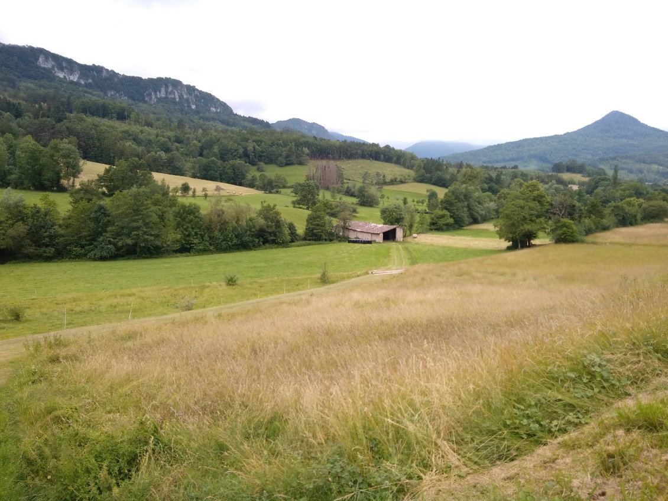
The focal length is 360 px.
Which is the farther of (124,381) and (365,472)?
(124,381)

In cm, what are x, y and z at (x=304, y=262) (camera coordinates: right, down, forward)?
(-464, 193, 5522)

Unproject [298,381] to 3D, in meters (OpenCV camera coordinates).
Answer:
(-0.63, 2.28, 6.21)

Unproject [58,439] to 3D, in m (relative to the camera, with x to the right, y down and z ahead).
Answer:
(-4.18, 2.88, 5.41)

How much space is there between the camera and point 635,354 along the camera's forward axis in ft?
15.7

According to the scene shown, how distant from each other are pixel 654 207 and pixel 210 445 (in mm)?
99423

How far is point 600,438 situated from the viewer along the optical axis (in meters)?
3.28

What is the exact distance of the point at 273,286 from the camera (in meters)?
36.6

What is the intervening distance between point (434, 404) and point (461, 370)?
0.97 metres

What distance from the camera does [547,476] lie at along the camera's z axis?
297 cm

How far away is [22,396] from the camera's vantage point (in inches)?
287

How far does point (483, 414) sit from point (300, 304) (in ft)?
50.9

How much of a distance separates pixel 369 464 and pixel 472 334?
15.7 ft

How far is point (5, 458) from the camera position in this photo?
5238mm

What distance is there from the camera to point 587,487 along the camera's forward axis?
2746 millimetres

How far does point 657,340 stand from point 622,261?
36014 mm

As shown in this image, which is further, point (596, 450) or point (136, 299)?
point (136, 299)

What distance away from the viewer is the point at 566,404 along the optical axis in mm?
4141

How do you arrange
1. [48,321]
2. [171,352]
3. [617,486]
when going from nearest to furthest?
1. [617,486]
2. [171,352]
3. [48,321]

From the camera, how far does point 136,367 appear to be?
313 inches

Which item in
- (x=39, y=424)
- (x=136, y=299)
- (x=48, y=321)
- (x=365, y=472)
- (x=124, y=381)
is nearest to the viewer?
(x=365, y=472)

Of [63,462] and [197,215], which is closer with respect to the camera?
[63,462]

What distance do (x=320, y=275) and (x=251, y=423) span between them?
35501 mm
